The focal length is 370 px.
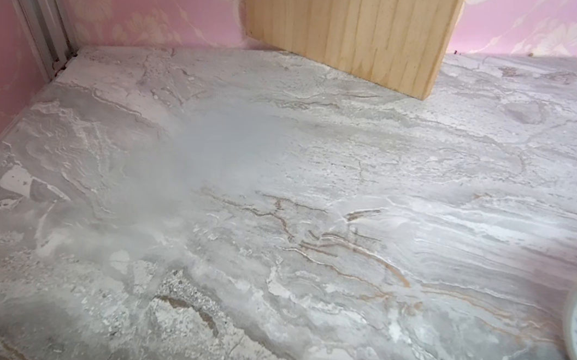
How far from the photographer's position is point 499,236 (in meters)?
0.232

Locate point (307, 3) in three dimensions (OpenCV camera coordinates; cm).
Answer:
(1.3, -14.8, 35.2)

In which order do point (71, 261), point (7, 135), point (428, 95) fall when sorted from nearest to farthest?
point (71, 261), point (7, 135), point (428, 95)

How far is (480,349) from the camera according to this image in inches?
7.10

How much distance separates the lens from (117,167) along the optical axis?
0.252 metres

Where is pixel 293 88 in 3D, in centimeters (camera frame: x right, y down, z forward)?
(0.1, -7.6, 34.0)

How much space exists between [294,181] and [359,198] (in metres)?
0.043

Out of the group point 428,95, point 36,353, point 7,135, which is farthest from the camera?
point 428,95

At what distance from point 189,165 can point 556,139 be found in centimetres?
26.9

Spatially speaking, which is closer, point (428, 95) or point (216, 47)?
point (428, 95)

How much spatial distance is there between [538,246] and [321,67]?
0.223 metres

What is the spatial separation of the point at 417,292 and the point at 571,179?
0.147 meters

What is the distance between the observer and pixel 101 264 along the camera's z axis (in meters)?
0.194

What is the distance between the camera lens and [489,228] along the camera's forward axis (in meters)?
0.235

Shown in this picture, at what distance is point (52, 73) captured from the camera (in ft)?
1.200

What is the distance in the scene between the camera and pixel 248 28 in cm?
40.8

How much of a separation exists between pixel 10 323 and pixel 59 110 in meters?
0.193

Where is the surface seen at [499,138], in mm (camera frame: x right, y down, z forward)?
(152, -27, 301)

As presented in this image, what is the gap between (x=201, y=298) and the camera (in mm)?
184

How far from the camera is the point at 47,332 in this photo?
0.533 ft

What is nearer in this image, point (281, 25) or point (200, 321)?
point (200, 321)

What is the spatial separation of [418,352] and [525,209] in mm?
125
